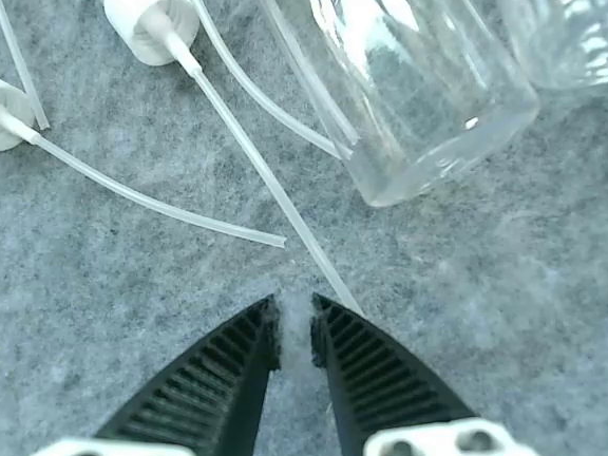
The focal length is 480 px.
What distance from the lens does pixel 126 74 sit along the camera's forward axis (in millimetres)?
153

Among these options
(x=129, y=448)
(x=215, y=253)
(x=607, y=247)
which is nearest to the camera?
(x=129, y=448)

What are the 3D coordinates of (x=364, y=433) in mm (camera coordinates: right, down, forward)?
(10, 35, 81)

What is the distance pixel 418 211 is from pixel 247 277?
5.3 cm

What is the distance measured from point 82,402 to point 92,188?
0.070m

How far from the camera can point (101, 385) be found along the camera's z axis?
152mm

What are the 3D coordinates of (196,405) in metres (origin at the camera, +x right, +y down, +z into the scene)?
(-0.019, 0.032, 0.086)

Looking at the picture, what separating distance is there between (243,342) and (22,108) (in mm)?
115

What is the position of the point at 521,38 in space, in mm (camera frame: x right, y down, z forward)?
(55, -48, 122)

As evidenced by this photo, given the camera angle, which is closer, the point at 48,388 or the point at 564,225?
the point at 564,225

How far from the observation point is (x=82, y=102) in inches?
6.15

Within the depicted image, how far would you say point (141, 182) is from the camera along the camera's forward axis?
151mm

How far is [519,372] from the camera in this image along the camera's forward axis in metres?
0.121

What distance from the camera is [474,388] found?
0.124m

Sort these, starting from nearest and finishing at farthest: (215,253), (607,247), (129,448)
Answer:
(129,448) → (607,247) → (215,253)

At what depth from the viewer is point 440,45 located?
12.7 cm

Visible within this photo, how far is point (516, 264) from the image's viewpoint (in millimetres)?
122

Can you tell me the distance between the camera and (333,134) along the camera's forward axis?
0.135 meters

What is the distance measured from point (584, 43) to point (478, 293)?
0.066 metres

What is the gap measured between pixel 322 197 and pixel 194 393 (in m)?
0.066

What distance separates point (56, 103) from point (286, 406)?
0.402ft

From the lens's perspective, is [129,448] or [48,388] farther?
[48,388]

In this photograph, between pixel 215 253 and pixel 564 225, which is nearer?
pixel 564 225
